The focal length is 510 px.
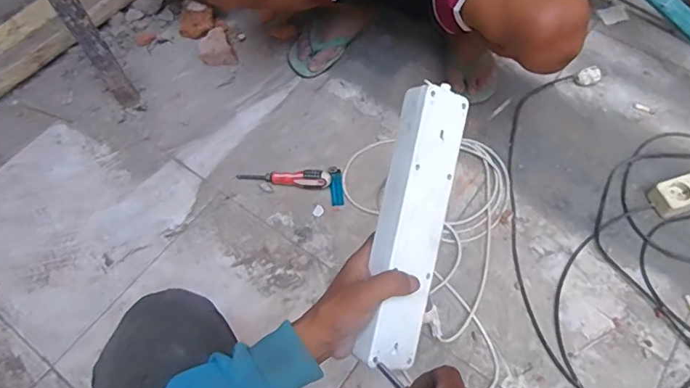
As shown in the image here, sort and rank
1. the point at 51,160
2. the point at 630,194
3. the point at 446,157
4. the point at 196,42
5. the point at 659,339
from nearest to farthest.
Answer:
1. the point at 446,157
2. the point at 659,339
3. the point at 630,194
4. the point at 51,160
5. the point at 196,42

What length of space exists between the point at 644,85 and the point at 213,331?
996 millimetres

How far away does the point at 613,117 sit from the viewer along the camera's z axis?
39.99 inches

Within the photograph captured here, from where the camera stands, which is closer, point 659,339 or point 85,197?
point 659,339

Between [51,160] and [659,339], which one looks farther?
[51,160]

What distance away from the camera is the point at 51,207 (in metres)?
0.994

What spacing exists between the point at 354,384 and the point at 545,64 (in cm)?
56.9

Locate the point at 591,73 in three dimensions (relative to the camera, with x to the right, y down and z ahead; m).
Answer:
(0.503, -0.246, 1.028)

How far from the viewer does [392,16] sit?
1.100 metres

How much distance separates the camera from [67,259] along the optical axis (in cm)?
93.7

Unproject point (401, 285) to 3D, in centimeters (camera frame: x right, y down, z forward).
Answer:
(5.1, 8.2, 46.1)

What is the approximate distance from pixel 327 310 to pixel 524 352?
1.594 feet

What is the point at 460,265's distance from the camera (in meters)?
0.886

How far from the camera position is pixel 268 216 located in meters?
0.951

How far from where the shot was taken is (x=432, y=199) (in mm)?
487

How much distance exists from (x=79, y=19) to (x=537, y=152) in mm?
862

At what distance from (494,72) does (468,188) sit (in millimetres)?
285

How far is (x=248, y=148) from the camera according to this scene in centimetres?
102.1

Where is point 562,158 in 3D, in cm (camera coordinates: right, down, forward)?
(42.2, -6.9, 98.2)

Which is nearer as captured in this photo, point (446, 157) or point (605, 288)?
point (446, 157)

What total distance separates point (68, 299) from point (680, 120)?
3.945 ft

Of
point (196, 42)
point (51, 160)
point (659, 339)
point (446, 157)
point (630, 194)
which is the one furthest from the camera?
point (196, 42)

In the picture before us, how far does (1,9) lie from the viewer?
4.160 ft
